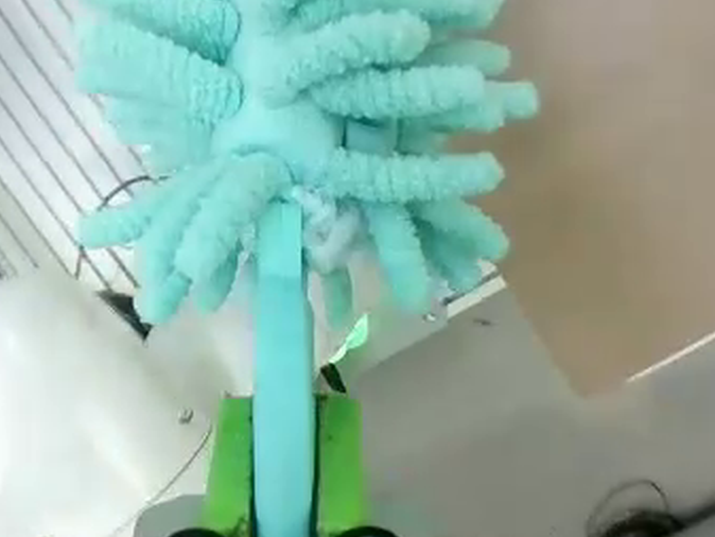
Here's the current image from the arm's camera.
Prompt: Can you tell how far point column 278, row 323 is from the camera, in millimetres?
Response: Point column 278, row 323 sits 128 mm from the camera.

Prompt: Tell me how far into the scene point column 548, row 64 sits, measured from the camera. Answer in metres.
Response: The camera sees point column 548, row 64 at a depth of 0.462 m.

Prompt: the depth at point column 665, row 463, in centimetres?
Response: Measured from the camera, point column 665, row 463 is 146.5 cm away.

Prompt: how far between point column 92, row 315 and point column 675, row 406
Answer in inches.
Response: The direct distance between point column 92, row 315 and point column 675, row 406 works out to 52.0 in.

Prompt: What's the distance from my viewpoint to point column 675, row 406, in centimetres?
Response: Looking through the camera, point column 675, row 406 is about 141.4 cm away.

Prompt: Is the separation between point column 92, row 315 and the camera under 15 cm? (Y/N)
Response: N

